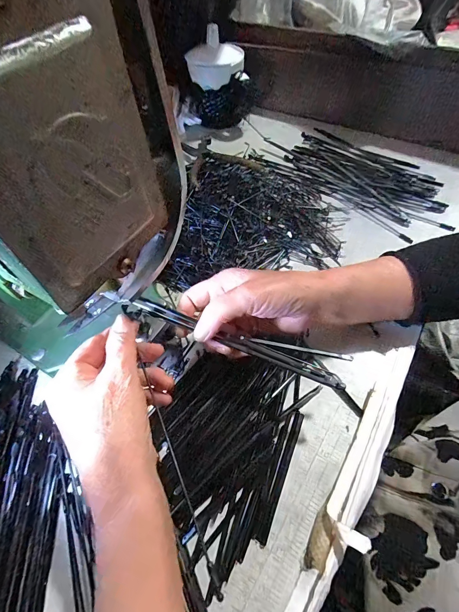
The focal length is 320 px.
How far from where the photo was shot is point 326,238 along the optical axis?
394mm

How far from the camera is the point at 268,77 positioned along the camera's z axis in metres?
0.577

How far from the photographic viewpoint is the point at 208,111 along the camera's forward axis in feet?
1.798

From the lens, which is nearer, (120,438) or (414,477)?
(120,438)

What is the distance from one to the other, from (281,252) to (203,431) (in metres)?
0.220

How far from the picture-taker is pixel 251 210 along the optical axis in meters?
0.411

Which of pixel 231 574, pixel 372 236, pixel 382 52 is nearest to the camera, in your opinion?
pixel 231 574

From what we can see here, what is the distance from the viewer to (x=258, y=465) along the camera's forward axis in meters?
0.259

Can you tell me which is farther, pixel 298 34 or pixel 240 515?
pixel 298 34

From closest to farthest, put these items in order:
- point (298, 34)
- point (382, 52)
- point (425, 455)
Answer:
1. point (425, 455)
2. point (382, 52)
3. point (298, 34)

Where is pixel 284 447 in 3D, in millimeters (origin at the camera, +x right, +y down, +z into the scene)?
(46, 119, 267)

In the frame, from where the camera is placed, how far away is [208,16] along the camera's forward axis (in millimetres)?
463

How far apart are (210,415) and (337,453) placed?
0.111m

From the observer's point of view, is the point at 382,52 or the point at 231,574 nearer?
the point at 231,574

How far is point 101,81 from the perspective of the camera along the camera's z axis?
0.135 m

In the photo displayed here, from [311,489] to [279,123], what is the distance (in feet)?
1.808

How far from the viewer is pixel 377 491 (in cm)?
26.9

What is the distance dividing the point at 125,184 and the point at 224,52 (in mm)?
477

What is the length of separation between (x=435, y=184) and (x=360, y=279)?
0.281 m

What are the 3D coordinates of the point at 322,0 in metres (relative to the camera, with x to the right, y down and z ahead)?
(0.158, -0.517, 0.539)

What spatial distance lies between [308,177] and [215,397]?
1.127ft

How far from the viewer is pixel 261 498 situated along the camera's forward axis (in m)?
0.247

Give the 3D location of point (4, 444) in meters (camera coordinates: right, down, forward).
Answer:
(-0.195, 0.120, 0.275)
